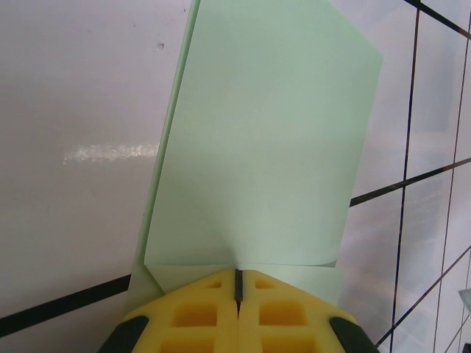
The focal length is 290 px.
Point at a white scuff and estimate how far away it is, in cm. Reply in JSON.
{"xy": [93, 152], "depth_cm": 6.4}
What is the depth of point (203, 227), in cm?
8.5
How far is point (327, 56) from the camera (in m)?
0.112
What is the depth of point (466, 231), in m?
0.296
